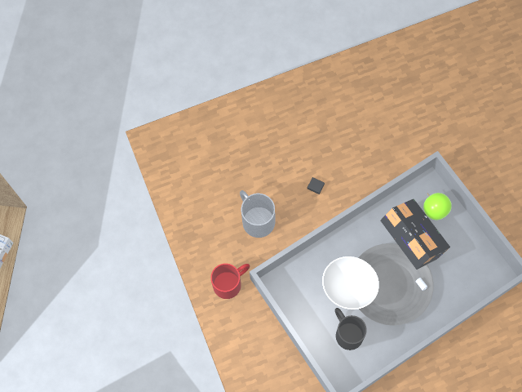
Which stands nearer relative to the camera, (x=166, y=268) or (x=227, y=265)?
(x=227, y=265)

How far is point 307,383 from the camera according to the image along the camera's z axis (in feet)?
7.625

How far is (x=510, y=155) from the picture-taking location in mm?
2520

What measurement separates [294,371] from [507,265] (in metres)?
0.628

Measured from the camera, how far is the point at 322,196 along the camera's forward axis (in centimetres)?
249.0

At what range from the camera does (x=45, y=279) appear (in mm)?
3084

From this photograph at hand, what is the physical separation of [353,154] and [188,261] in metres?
0.542

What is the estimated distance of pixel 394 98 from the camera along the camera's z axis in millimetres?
2584

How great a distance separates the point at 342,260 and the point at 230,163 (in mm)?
421

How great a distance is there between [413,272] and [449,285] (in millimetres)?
99

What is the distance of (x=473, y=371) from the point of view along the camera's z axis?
2.327 m

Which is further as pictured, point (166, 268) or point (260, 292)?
point (166, 268)

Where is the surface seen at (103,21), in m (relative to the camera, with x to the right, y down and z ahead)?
(-0.586, -0.647, 3.409)

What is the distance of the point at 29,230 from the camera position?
3142mm

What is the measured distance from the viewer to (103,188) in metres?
3.189

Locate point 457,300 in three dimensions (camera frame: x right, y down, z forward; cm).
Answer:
(51.0, 27.0, 238.6)

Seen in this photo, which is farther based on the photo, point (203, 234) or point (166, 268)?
point (166, 268)
